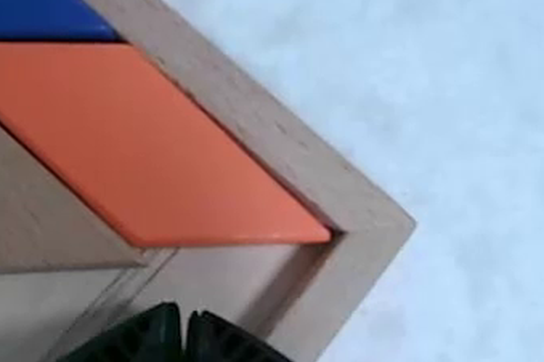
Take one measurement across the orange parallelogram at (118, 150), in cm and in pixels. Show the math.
Actual size ≈ 2.4 cm
Opposite edges: (77, 194), (177, 88)
Size in the image = √((177 - 77)² + (194 - 88)²) = 146 px
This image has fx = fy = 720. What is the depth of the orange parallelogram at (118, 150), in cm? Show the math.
Depth = focal length · actual size / size in the image = 720 · 2.4 / 146 = 11.8 cm
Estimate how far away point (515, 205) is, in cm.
13.5
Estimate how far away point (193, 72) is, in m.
0.12
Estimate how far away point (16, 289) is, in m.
0.12
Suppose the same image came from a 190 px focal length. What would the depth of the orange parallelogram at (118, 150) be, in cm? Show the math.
Depth = focal length · actual size / size in the image = 190 · 2.4 / 146 = 3.1 cm
